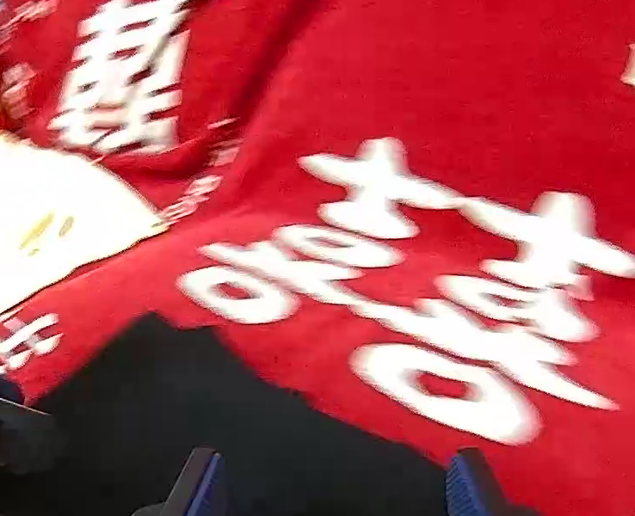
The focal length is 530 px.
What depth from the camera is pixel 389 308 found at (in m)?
0.41

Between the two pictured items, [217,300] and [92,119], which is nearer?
[217,300]

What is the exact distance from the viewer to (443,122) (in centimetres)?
49.4

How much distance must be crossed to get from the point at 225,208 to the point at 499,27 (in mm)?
387

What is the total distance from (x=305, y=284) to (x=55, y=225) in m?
0.34

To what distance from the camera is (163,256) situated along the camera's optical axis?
0.52 meters

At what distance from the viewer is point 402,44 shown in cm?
51.1

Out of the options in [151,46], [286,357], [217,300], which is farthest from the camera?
[151,46]

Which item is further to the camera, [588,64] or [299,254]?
[299,254]

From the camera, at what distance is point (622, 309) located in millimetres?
407

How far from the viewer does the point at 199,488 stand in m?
0.10

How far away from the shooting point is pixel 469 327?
38.0 cm

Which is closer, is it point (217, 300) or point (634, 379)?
point (634, 379)

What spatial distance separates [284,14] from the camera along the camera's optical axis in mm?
598

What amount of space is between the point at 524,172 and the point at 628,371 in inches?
8.08

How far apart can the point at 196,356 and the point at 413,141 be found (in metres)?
0.33

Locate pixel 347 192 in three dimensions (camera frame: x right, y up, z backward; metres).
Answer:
(0.032, 0.072, -0.574)

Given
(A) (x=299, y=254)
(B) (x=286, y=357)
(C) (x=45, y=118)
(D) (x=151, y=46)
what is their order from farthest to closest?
(C) (x=45, y=118) → (D) (x=151, y=46) → (A) (x=299, y=254) → (B) (x=286, y=357)

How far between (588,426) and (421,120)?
1.098ft

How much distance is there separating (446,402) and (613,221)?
244mm

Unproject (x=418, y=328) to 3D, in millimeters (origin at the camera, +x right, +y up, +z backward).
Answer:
(74, -50, -380)

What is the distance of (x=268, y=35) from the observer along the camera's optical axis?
2.022ft

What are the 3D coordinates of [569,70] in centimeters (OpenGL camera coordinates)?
(22.1, 17.5, -41.7)
